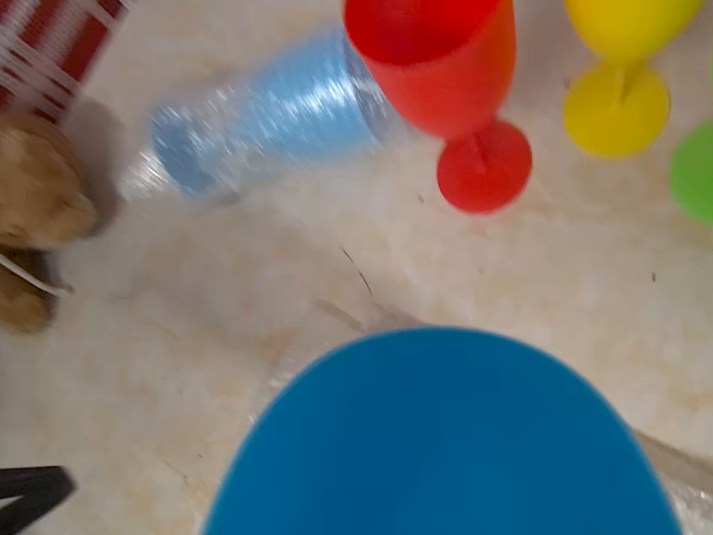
Comparing the spot at pixel 193,148 and the spot at pixel 163,210, the more distant object is the spot at pixel 163,210.
The estimated depth of the spot at pixel 97,169 from the camera is 55.5 cm.
Out of the spot at pixel 237,334 and the spot at pixel 554,189, the one further from the camera is the spot at pixel 237,334.
As the crow flies, the spot at pixel 237,334 to the spot at pixel 632,261 is 31.6 cm.
